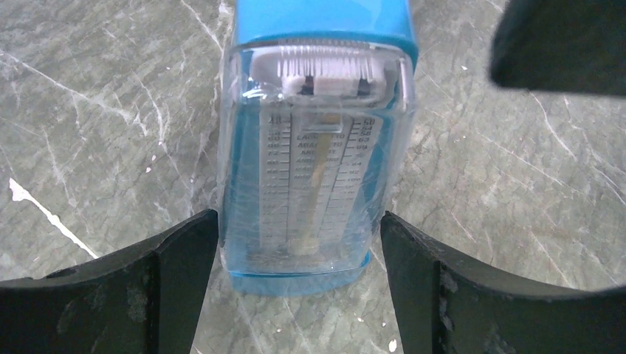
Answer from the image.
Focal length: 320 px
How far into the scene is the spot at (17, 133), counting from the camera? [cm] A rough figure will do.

Somewhere near 25 centimetres.

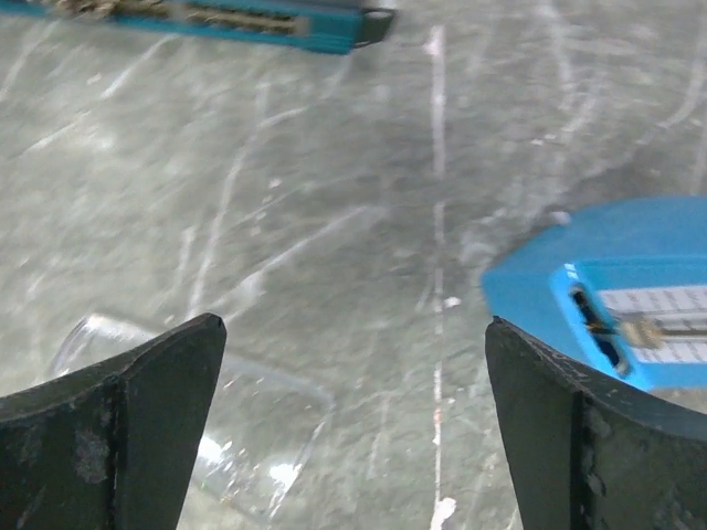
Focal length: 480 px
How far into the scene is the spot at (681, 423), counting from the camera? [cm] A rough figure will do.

Somewhere near 7 centimetres.

